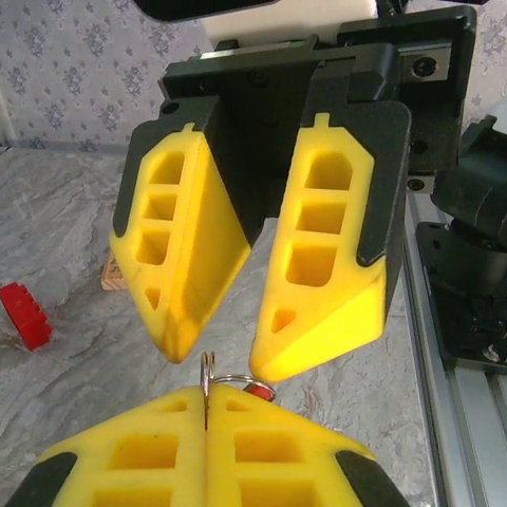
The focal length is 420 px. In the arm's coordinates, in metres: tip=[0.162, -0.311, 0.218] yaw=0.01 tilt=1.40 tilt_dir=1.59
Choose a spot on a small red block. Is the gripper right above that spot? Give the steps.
Small red block: pixel (24, 312)
Spot straight below the gripper: below the image
Gap right in the image ≈ -0.170 m
Gap up in the image ≈ 0.212 m
Image right, in the arm's axes = (cos(yaw), sin(yaw)) = (cos(0.01), sin(0.01)) = (1.000, 0.010)
Image up, in the arm's axes = (-sin(yaw), cos(yaw)) = (-0.010, 1.000)
Move = gap right · image right + gap up · image up = -0.170 · (1.000, 0.010) + 0.212 · (-0.010, 1.000) = (-0.172, 0.210) m
Goal = tip + move = (0.162, -0.311) + (-0.172, 0.210) = (-0.010, -0.101) m
Length of the move = √((-0.172)² + 0.210²) = 0.271 m
Lined up (within 0.02 m)? 0.271 ≥ 0.02, so no
